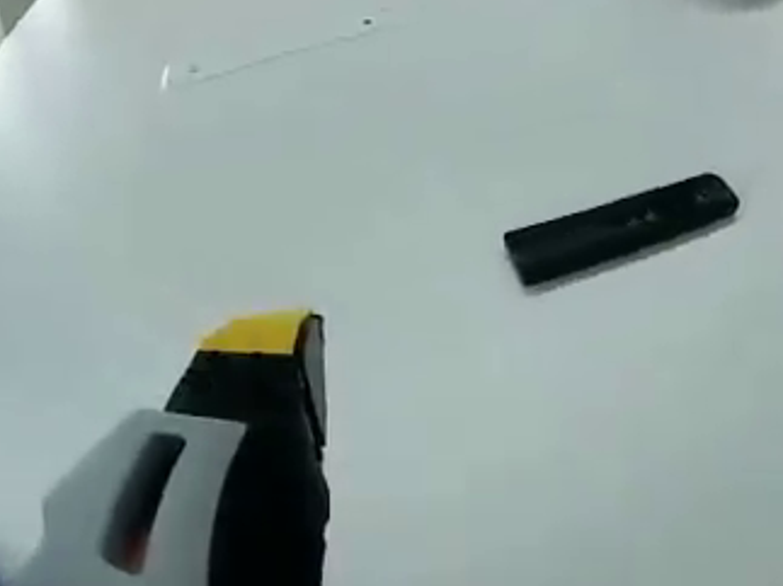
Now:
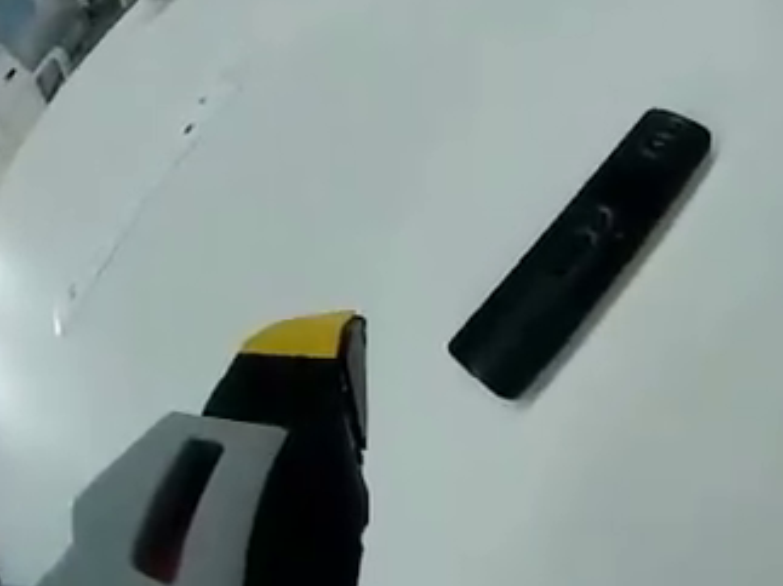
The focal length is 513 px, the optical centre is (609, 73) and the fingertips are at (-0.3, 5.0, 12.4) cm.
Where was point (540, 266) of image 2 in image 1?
[591, 221]
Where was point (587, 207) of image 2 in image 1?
[639, 205]
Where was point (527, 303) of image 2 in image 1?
[572, 237]
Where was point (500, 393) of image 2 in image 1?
[525, 280]
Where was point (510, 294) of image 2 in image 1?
[563, 226]
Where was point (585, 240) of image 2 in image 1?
[627, 221]
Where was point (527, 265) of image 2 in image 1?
[582, 216]
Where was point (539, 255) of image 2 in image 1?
[593, 215]
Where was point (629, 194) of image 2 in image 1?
[669, 210]
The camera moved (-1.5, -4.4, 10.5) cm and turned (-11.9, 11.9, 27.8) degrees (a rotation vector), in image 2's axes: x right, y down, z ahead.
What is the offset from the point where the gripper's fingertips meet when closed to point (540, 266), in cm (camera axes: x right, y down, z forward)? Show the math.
Match in image 1: (591, 221)
Lens distortion: small
With the camera's turn undone = (591, 221) rotated by (11.9, -11.9, -27.8) degrees = (534, 132)
Disparity in y = 132 - 266 = -134 px
Pixels from centre = 132 - 73 = 59 px
Depth = (focal length * move down - pixels from centre * move ahead) / disparity = (513 * (-4.4) - 59 * 10.5) / (-134) = (-2257.2 - 619.5) / (-134) = -2876.7 / (-134) = 21.5 cm
Right of the camera ≈ -3.0 cm
Down from the camera ≈ 8.6 cm
Offset = (right, down, depth) - fingertips = (-3.0, 8.6, 21.5) - (-0.3, 5.0, 12.4) = (-2.7, 3.6, 9.1) cm
Between the fingers? no
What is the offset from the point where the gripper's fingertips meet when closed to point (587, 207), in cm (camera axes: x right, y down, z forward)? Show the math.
Match in image 1: (639, 205)
Lens distortion: small
With the camera's turn undone = (639, 205) rotated by (11.9, -11.9, -27.8) degrees = (568, 96)
Disparity in y = 96 - 207 = -111 px
Pixels from centre = 96 - 73 = 23 px
Depth = (focal length * move down - pixels from centre * move ahead) / disparity = (513 * (-4.4) - 23 * 10.5) / (-111) = (-2257.2 - 241.5) / (-111) = -2498.7 / (-111) = 22.5 cm
Right of the camera = (x - centre x) * depth / focal length = (587 - 609) * 22.5 / 513 = -1.0 cm
Down from the camera = (y - centre y) * depth / focal length = (207 - 73) * 22.5 / 513 = 5.9 cm
Offset = (right, down, depth) - fingertips = (-1.0, 5.9, 22.5) - (-0.3, 5.0, 12.4) = (-0.7, 0.9, 10.1) cm
Between the fingers? no
